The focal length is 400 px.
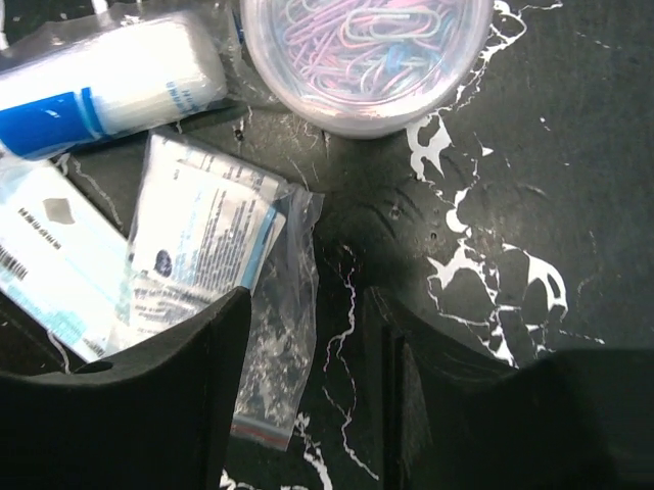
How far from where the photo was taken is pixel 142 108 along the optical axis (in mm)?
131

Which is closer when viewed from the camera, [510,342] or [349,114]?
[349,114]

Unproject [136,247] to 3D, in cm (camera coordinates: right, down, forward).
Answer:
(-8.0, -0.1, 16.7)

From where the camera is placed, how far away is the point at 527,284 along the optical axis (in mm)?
161

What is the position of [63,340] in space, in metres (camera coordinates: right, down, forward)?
(-0.120, 0.042, 0.181)

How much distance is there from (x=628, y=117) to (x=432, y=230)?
8.0 centimetres

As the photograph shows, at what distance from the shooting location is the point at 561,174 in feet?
0.49

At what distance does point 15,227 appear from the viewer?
0.17m

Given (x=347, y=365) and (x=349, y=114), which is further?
(x=347, y=365)

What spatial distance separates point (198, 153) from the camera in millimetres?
156

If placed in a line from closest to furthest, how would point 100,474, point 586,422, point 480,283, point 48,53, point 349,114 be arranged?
point 586,422
point 100,474
point 349,114
point 48,53
point 480,283

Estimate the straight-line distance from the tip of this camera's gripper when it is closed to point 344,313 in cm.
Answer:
2.8

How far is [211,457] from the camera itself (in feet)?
0.32

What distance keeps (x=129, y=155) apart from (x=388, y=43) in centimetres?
11.0

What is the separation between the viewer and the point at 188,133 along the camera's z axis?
15.6 centimetres

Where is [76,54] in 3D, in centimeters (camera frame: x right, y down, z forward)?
(-7.9, -6.1, 12.5)

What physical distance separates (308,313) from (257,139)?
0.07m

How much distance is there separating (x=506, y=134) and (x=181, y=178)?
125 millimetres

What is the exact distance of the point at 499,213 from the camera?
0.509ft

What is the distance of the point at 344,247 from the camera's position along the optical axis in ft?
0.53

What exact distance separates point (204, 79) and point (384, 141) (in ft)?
0.22

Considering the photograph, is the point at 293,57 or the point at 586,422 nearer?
the point at 586,422

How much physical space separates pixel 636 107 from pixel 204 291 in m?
0.18

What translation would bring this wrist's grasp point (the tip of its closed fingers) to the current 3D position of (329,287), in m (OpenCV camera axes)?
(0.009, -0.001, 0.018)

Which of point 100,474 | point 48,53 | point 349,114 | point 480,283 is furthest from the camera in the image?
point 480,283

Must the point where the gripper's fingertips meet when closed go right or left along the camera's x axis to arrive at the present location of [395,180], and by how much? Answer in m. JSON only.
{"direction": "right", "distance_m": 0.034}

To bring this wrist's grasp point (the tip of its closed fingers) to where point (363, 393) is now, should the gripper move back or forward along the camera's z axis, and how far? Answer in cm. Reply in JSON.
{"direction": "forward", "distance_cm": 2.9}
